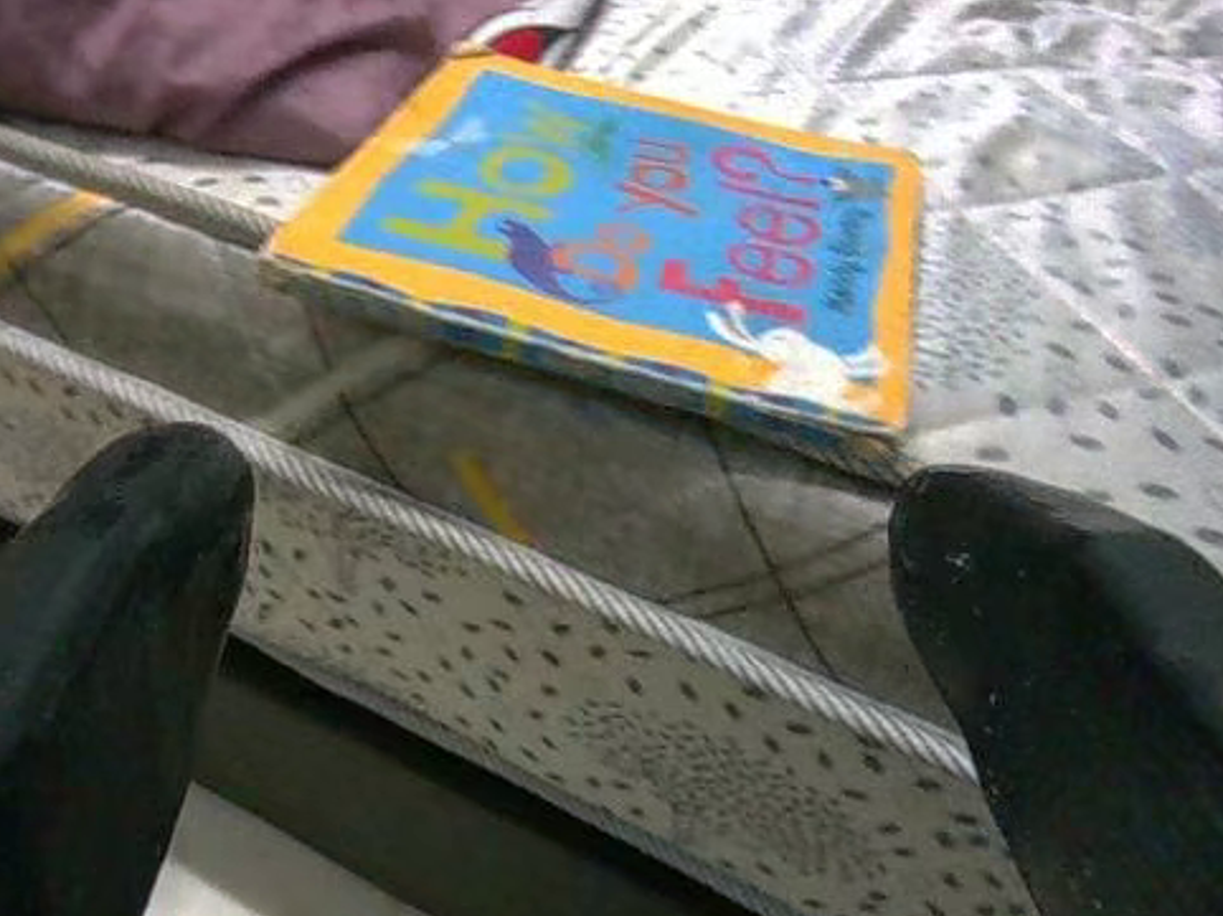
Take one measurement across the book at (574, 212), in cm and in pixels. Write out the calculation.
Actual size ~ 19.5 cm
Opposite edges: (355, 152), (915, 306)
Apparent size = sqrt((915 - 355)**2 + (306 - 152)**2) = 581 px
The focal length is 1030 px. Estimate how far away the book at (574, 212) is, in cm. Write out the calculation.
Distance from the camera = focal length * actual size / apparent size = 1030 * 19.5 / 581 = 34.6 cm
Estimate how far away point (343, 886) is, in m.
0.596
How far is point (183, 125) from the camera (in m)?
0.383
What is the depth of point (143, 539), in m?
0.075
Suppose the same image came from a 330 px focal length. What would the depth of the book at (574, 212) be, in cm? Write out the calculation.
Distance from the camera = focal length * actual size / apparent size = 330 * 19.5 / 581 = 11.1 cm
